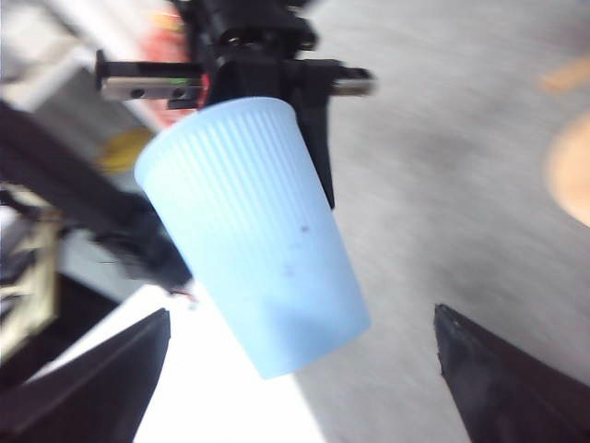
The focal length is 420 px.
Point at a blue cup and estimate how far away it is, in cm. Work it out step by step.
Location: (228, 177)
Endpoints: (198, 113), (325, 354)
Size in pixels = sqrt((325 - 198)**2 + (354 - 113)**2) = 272 px
Physical size ~ 10.6 cm
Depth = focal length * physical size / size in pixels = 420 * 10.6 / 272 = 16.4 cm
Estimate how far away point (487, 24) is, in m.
0.591
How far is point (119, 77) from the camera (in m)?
0.234
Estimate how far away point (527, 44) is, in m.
0.525
